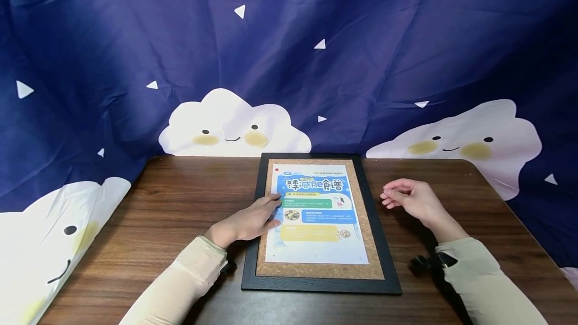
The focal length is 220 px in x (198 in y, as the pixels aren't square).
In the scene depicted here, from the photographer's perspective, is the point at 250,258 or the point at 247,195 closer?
the point at 250,258

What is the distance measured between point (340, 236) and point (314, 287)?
0.130 meters

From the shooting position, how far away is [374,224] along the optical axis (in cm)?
50.4

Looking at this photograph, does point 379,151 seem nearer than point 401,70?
No

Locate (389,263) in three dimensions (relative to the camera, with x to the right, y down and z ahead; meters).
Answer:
(0.217, 0.231, 0.442)

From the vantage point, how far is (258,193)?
575mm

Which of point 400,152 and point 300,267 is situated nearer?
point 300,267

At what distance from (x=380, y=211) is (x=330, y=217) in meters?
0.127

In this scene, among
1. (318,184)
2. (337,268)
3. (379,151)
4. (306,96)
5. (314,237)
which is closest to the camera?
(337,268)

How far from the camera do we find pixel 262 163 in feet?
2.161

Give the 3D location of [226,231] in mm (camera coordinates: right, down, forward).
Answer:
(-108, 145, 403)

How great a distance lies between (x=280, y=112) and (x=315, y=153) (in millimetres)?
188

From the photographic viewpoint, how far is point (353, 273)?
1.412 ft

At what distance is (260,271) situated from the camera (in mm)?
439

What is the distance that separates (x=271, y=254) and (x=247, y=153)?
35.8 centimetres

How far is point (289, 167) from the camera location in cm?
64.4

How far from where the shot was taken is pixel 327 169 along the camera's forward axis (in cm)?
63.2

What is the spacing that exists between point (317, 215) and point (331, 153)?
237 mm

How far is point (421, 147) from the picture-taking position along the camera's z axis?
62.7 centimetres

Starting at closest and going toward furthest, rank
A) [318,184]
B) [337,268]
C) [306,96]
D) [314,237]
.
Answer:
[337,268] → [314,237] → [306,96] → [318,184]

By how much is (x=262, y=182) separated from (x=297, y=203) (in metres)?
0.120

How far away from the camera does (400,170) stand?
0.665 meters

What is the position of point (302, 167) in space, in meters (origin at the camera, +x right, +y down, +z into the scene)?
(0.057, 0.016, 0.645)
